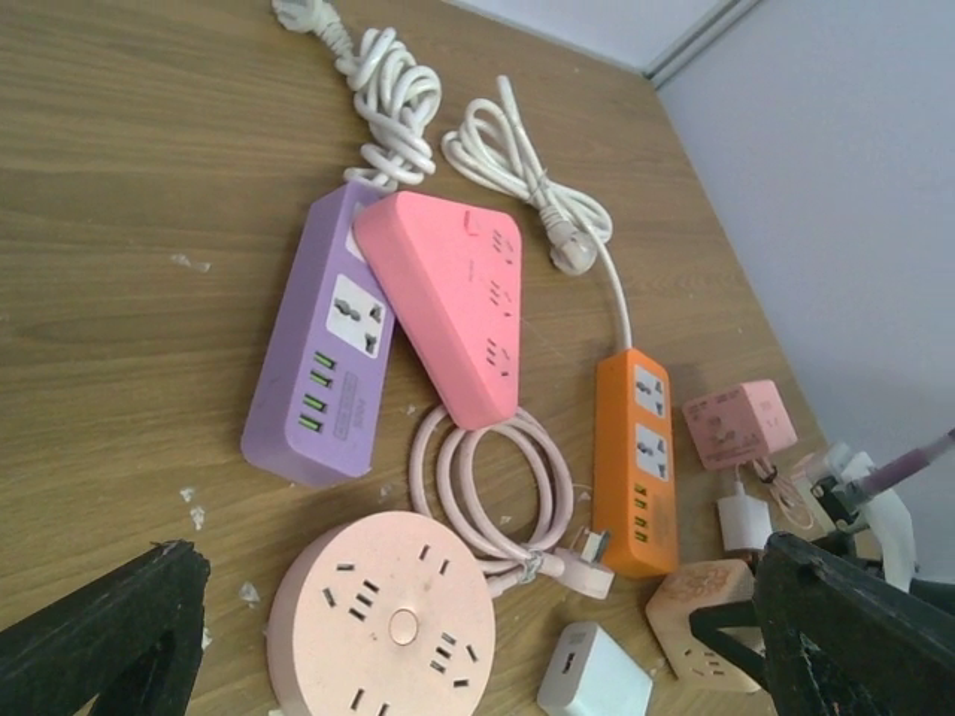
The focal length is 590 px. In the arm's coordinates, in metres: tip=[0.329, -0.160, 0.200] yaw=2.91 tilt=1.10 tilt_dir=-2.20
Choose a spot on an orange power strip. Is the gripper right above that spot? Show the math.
Orange power strip: at (634, 492)
Going straight down, the gripper lands at: (189, 646)
Error right in the picture ≈ 0.242 m
Error up in the picture ≈ 0.095 m
Picture right, in the arm's axes = (cos(yaw), sin(yaw)) = (cos(2.91), sin(2.91)) = (-0.973, 0.230)
Picture up, in the arm's axes = (-sin(yaw), cos(yaw)) = (-0.230, -0.973)
Move = error right * picture right + error up * picture up = 0.242 * (-0.973, 0.230) + 0.095 * (-0.230, -0.973) = (-0.257, -0.037) m
Target = tip + move = (0.329, -0.160) + (-0.257, -0.037) = (0.072, -0.197) m
Length of the move = sqrt((-0.257)^2 + (-0.037)^2) = 0.260 m
Lined up (within 0.02 m)? 0.260 >= 0.02, so no
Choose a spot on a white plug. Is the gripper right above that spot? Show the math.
White plug: at (591, 679)
Going straight down, the gripper lands at: (189, 646)
Error right in the picture ≈ 0.195 m
Error up in the picture ≈ -0.011 m
Picture right, in the arm's axes = (cos(yaw), sin(yaw)) = (cos(2.91), sin(2.91)) = (-0.973, 0.230)
Picture up, in the arm's axes = (-sin(yaw), cos(yaw)) = (-0.230, -0.973)
Move = error right * picture right + error up * picture up = 0.195 * (-0.973, 0.230) + (-0.011) * (-0.230, -0.973) = (-0.187, 0.056) m
Target = tip + move = (0.329, -0.160) + (-0.187, 0.056) = (0.142, -0.104) m
Length of the move = sqrt((-0.187)^2 + 0.056^2) = 0.195 m
Lined up (within 0.02 m)? 0.195 >= 0.02, so no
